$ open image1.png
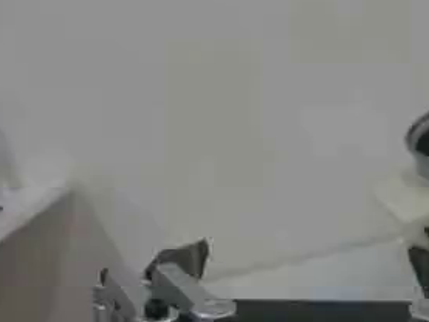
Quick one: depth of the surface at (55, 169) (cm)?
Approx. 82.3 cm.
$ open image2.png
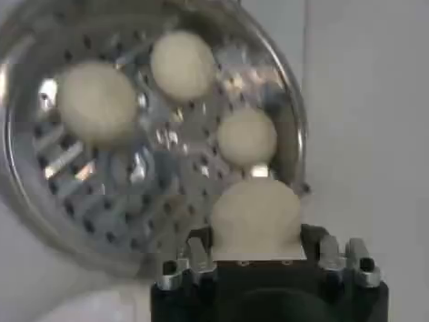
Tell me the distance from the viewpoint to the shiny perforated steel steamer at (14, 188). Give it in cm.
Approx. 26.7 cm.
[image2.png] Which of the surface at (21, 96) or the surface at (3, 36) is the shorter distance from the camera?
The surface at (3, 36).
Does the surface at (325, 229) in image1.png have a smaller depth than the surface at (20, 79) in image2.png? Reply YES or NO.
NO.
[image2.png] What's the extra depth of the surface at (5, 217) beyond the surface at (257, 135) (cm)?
Approx. 7.0 cm.
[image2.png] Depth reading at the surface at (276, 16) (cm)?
Approx. 63.8 cm.
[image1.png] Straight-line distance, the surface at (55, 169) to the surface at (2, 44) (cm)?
Approx. 19.9 cm.
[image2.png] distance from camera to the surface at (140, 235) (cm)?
Approx. 31.0 cm.
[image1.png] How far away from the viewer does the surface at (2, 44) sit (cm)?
Approx. 77.5 cm.
